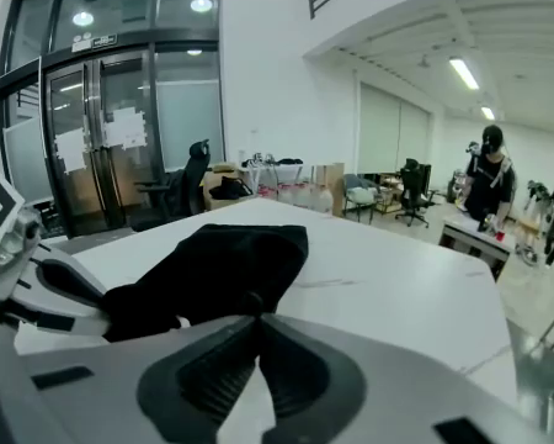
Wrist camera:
Give an estimate of the distance between the point at (371,258) and the point at (281,163). I need it in feet. Answer in a sentence.
The point at (281,163) lies at a distance from the point at (371,258) of about 6.9 feet.

distance from camera to the point at (171,242) (feet)? Answer in a sentence.
The scene depth at the point at (171,242) is 1.2 feet.

I'm checking: the point at (193,64) further than 11 feet from the camera?
No.

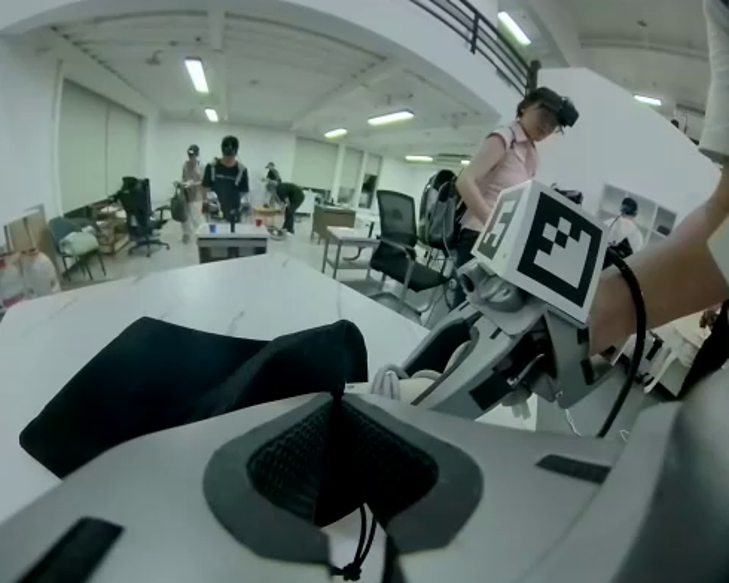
Give an estimate of the distance between the point at (322,226) and the point at (540,311). I need it in feet. Answer in a sentence.
The point at (540,311) lies at a distance from the point at (322,226) of about 14.6 feet.

distance from camera to the point at (467,405) (feet)? Answer in a sentence.
The scene depth at the point at (467,405) is 0.5 feet.

I'm checking: the point at (322,226) further than 25 feet from the camera?
No.

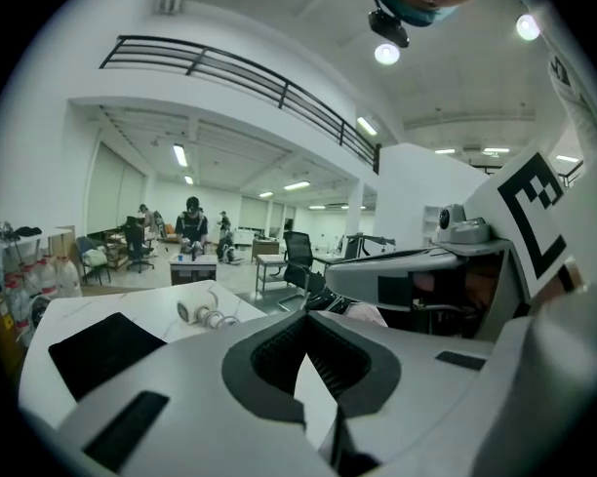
Give an estimate of the distance between the point at (310,102) and the dryer near (197,308). I need it in feet. Answer in a sentence.
The dryer near (197,308) lies at a distance from the point at (310,102) of about 10.9 feet.

distance from camera to the dryer near (197,308) (feet)? Answer in a sentence.
The scene depth at the dryer near (197,308) is 1.1 feet.

I'm checking: the point at (186,260) further than 3 feet from the camera?
Yes.

